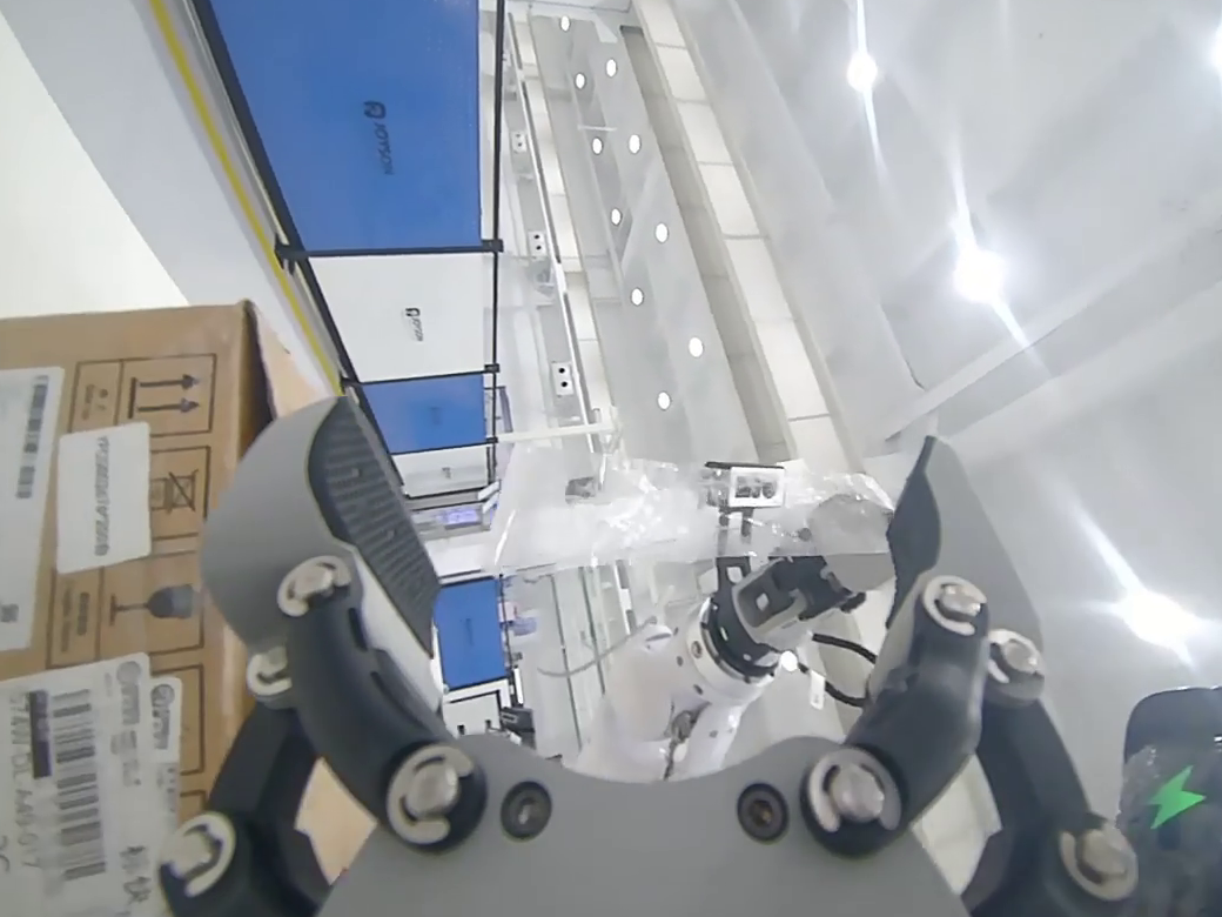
Quick check: the white sticker label at pixel (106, 464) wider than 2 in? (yes/no)
No
Estimate the distance from the camera to the white sticker label at pixel (106, 464). A rough figure will do.
8 in
